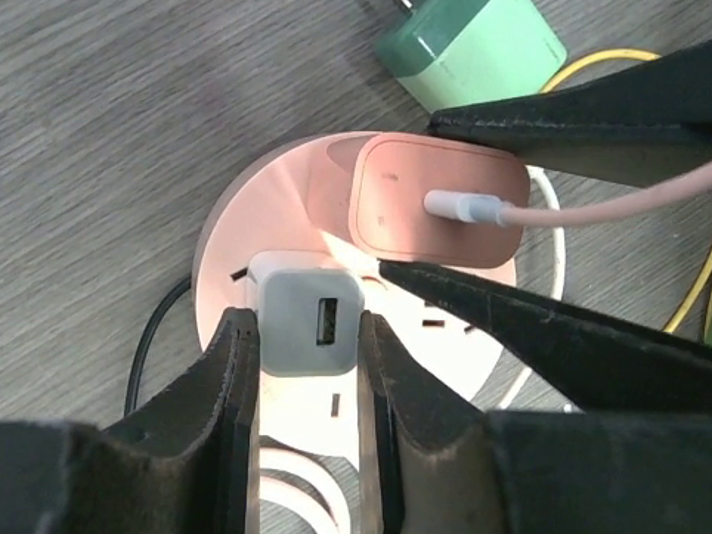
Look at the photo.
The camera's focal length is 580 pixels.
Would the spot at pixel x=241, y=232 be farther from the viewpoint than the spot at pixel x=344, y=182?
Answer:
yes
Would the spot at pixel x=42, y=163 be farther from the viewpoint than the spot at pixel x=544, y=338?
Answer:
yes
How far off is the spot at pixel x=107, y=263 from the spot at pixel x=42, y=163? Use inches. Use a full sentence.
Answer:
The straight-line distance between the spot at pixel x=42, y=163 and the spot at pixel x=107, y=263 is 1.4 inches.
